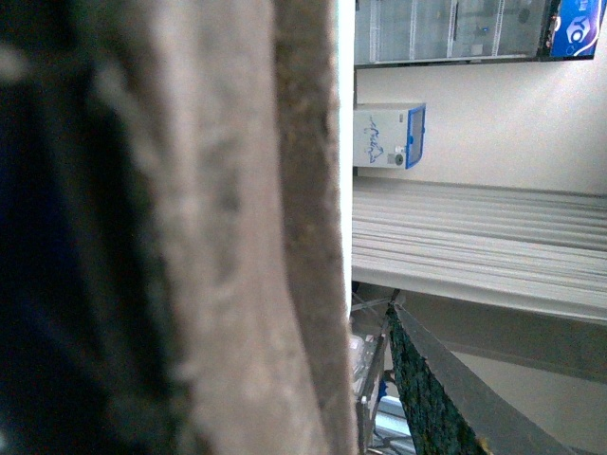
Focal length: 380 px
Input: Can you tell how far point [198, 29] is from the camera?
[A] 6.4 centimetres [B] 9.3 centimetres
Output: A
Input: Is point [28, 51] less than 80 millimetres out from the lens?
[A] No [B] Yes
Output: B
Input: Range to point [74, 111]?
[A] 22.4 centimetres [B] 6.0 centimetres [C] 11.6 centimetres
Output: B
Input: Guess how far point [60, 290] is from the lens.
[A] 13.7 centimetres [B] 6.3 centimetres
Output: B
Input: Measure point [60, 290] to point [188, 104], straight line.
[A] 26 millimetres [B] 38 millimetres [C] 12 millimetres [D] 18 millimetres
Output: B
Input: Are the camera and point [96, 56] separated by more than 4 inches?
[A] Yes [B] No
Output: B
